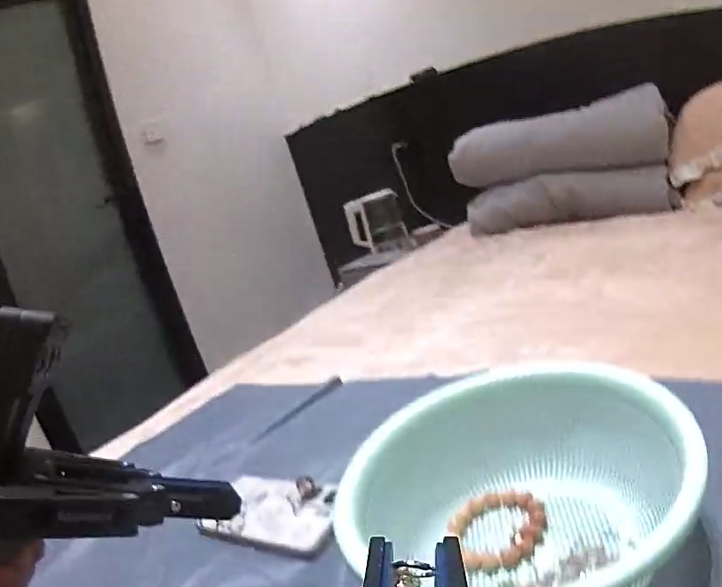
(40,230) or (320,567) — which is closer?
(320,567)

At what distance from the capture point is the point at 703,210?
114.8cm

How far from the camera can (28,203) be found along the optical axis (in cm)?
165.2

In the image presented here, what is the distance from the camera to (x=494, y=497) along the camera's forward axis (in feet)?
1.131

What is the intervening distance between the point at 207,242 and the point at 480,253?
1308mm

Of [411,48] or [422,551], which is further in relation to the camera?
[411,48]

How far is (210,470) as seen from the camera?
56.6 cm

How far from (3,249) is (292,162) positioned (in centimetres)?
142.7

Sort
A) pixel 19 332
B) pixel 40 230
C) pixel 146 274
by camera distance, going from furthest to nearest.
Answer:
1. pixel 146 274
2. pixel 40 230
3. pixel 19 332

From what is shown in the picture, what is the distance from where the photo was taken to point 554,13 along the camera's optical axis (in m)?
1.649

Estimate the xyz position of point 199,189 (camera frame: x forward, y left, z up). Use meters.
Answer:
(2.203, 0.670, 0.455)

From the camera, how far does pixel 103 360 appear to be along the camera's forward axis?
1.816 meters

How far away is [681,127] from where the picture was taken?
48.57 inches

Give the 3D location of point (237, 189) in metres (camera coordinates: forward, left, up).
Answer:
(2.350, 0.539, 0.471)

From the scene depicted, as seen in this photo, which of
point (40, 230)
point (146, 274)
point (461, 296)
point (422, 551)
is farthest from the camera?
point (146, 274)

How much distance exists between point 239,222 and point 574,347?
6.426ft

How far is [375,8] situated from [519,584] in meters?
2.283

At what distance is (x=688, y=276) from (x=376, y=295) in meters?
0.657

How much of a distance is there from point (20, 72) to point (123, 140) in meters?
0.527

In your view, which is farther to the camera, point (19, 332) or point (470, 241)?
point (470, 241)

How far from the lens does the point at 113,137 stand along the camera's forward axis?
190.5 centimetres

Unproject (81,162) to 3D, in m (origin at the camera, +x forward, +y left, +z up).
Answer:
(1.818, 1.031, 0.535)

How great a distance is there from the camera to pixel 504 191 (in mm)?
1504
